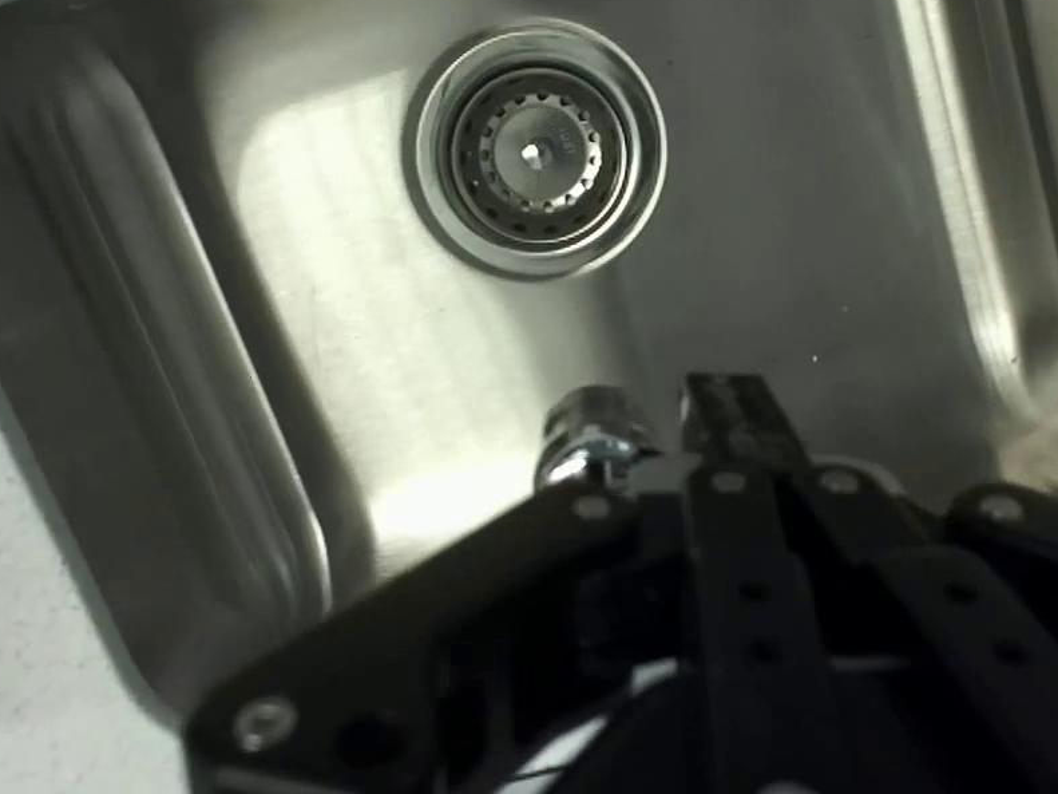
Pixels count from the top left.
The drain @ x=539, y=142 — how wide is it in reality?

118 mm

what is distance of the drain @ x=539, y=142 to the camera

474 mm

